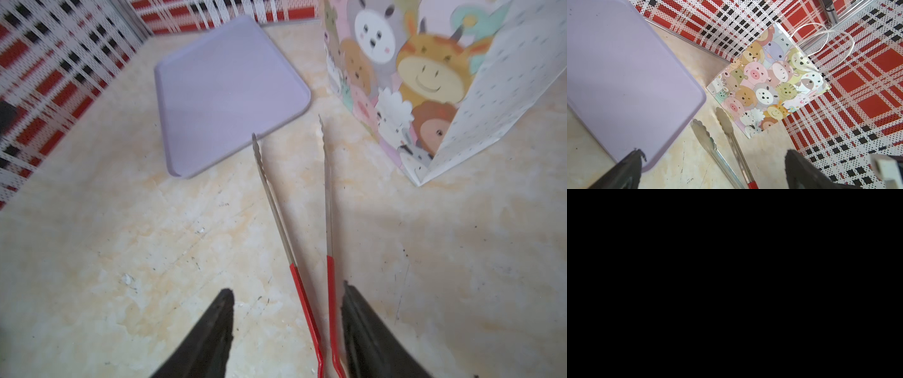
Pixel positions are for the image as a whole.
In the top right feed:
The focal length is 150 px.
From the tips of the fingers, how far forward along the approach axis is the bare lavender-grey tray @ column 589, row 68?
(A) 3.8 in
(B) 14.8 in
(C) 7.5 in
C
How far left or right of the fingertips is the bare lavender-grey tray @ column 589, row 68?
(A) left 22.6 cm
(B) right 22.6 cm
A
